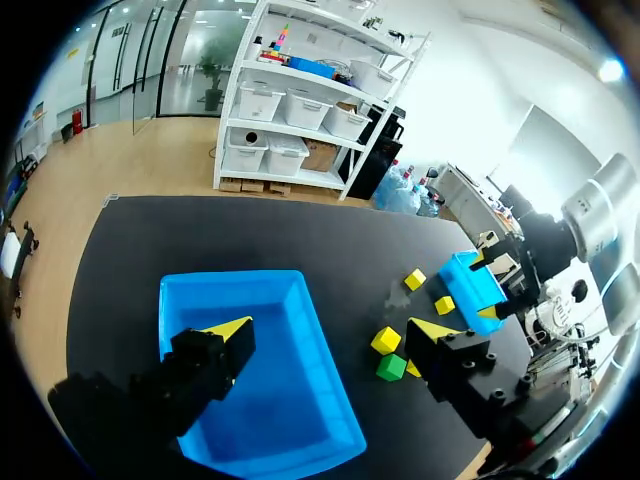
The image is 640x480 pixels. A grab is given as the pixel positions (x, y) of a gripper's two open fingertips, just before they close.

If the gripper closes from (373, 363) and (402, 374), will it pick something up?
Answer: Yes

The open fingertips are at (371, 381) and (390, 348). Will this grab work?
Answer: No

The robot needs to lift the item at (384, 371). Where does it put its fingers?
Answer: [[380, 387], [398, 354]]

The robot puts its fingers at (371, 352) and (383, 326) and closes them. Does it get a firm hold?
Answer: Yes

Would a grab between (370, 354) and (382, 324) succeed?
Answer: Yes

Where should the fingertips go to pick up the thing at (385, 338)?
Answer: [[370, 332], [394, 352]]

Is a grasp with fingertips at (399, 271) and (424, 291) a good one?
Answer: Yes

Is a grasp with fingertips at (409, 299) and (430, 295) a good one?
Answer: No

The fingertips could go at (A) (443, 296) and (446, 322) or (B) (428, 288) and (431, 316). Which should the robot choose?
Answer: A

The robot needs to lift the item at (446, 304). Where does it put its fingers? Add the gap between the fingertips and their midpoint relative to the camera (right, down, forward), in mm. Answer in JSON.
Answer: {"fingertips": [[431, 306], [451, 314]], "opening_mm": 69, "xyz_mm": [249, 147, 402]}

